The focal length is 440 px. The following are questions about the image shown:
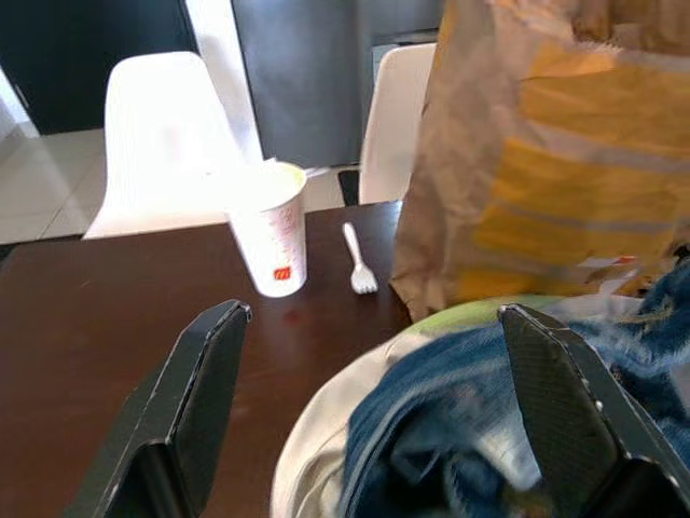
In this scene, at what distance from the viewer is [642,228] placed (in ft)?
0.896

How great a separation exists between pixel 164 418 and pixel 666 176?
27.7cm

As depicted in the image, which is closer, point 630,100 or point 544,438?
point 544,438

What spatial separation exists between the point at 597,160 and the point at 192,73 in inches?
44.27

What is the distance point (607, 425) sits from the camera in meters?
0.069

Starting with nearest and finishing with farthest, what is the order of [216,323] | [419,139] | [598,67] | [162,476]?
[162,476]
[216,323]
[598,67]
[419,139]

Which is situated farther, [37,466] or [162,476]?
[37,466]

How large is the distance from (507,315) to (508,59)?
0.524ft

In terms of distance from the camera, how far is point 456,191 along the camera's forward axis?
28.6 cm

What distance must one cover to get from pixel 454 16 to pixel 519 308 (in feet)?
0.668

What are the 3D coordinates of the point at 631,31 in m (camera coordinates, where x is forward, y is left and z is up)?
(0.248, -0.160, 0.128)

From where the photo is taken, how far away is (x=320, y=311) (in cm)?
47.7

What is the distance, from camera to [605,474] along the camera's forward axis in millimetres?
68

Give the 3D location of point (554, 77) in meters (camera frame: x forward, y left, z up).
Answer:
(0.210, -0.099, 0.086)

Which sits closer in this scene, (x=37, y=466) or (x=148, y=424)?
(x=148, y=424)

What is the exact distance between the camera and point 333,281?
0.512 meters

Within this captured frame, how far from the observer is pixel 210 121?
117.8cm

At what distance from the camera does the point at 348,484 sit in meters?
0.209

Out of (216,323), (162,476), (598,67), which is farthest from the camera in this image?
(598,67)

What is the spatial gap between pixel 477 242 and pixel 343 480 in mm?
168

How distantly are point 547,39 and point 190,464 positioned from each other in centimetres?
22.4

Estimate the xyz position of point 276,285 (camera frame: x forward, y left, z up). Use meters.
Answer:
(0.485, 0.080, -0.031)

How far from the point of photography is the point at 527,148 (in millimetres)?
235
